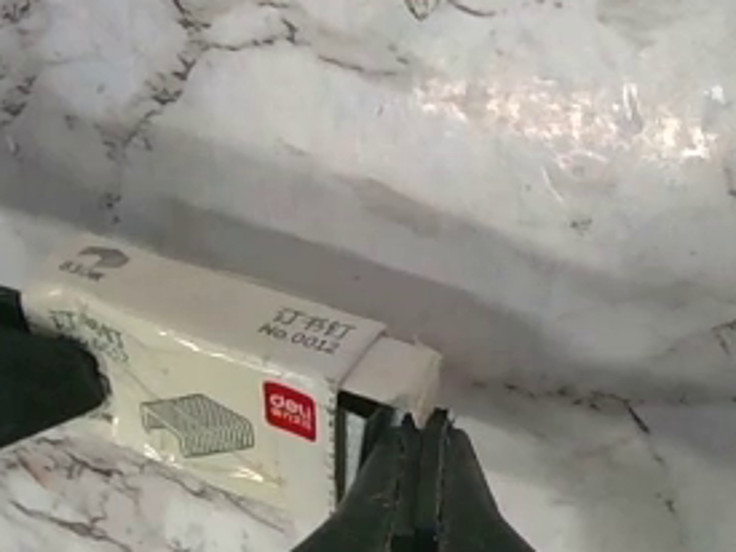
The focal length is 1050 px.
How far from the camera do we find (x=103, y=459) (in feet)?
0.781

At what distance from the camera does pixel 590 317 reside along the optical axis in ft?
0.501

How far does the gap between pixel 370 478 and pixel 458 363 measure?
2.02 inches

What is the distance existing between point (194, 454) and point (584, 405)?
6.1 centimetres

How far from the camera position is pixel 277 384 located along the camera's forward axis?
14.7 cm

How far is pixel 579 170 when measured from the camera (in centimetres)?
14.5

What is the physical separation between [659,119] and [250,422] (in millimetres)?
72

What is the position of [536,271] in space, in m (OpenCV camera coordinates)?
(0.025, -0.001, 0.155)

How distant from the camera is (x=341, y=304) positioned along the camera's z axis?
180 mm

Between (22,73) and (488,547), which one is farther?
(22,73)

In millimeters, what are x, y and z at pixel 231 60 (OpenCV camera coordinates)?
(-22, -34, 173)

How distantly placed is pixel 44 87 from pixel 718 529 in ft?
0.467

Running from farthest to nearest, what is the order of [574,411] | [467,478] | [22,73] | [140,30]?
1. [22,73]
2. [140,30]
3. [574,411]
4. [467,478]

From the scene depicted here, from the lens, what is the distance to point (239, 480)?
0.163m

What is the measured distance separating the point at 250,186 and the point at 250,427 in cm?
4.6

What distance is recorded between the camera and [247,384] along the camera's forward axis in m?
0.150

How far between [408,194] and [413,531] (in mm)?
71

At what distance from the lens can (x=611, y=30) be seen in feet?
0.442

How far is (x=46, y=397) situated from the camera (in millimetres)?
166

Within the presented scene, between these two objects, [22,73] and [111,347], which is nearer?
[111,347]

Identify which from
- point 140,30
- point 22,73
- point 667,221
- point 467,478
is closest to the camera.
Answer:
point 467,478

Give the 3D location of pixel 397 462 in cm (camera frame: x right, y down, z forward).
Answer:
(0.4, 2.3, 12.7)

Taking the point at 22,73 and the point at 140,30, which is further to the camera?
the point at 22,73
